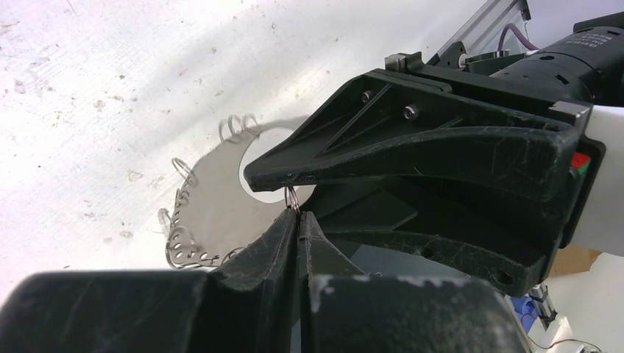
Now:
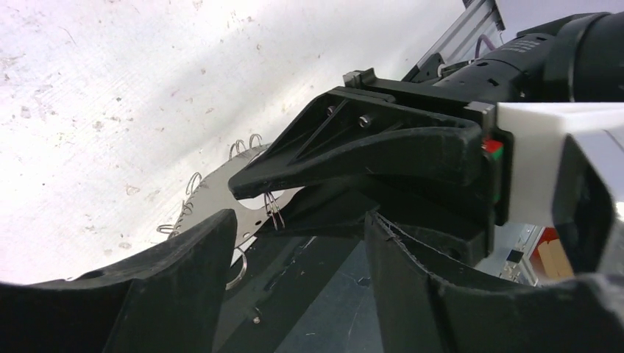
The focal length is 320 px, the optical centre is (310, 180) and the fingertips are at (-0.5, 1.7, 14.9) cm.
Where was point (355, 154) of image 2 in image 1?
[403, 150]
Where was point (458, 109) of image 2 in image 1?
[540, 108]
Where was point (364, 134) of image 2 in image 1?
[410, 127]
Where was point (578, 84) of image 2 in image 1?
out of view
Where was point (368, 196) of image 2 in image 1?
[403, 200]
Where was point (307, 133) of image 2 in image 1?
[337, 120]
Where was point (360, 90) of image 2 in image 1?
[406, 75]
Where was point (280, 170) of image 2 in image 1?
[308, 162]
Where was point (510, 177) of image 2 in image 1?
[587, 196]
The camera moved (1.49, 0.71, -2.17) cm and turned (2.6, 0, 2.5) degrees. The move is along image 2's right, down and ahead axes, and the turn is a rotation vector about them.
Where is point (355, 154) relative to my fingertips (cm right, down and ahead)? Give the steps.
Match in image 1: (403, 150)
Lens distortion: small
Corrected for the turn = (403, 150) rotated by (-2.6, 0, -2.5) degrees = (402, 161)
Disparity in x = 402 - 355 = 47 px
Pixels from centre = 402 - 310 = 92 px
Depth = (focal length * move right - pixels from centre * move ahead) / disparity = (320 * 1.49 - 92 * (-2.17)) / 47 = (476.8 - (-199.64)) / 47 = 676.44 / 47 = 14.4 cm
Right of the camera = (x - centre x) * depth / focal length = (355 - 310) * 14.4 / 320 = 2.0 cm
Down from the camera = (y - centre y) * depth / focal length = (154 - 180) * 14.4 / 320 = -1.2 cm
Offset = (right, down, depth) - fingertips = (2.0, -1.2, 14.4) - (-0.5, 1.7, 14.9) = (2.5, -2.9, -0.5) cm
Between the fingers? no
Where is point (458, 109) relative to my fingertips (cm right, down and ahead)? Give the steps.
Match in image 1: (540, 108)
Lens distortion: small
Corrected for the turn = (540, 108) rotated by (-2.6, 0, -2.5) degrees = (535, 113)
Disparity in x = 535 - 458 = 77 px
Pixels from centre = 535 - 310 = 225 px
Depth = (focal length * move right - pixels from centre * move ahead) / disparity = (320 * 1.49 - 225 * (-2.17)) / 77 = (476.8 - (-488.25)) / 77 = 965.05 / 77 = 12.5 cm
Right of the camera = (x - centre x) * depth / focal length = (458 - 310) * 12.5 / 320 = 5.8 cm
Down from the camera = (y - centre y) * depth / focal length = (109 - 180) * 12.5 / 320 = -2.8 cm
Offset = (right, down, depth) - fingertips = (5.8, -2.8, 12.5) - (-0.5, 1.7, 14.9) = (6.3, -4.5, -2.4) cm
Between the fingers? no
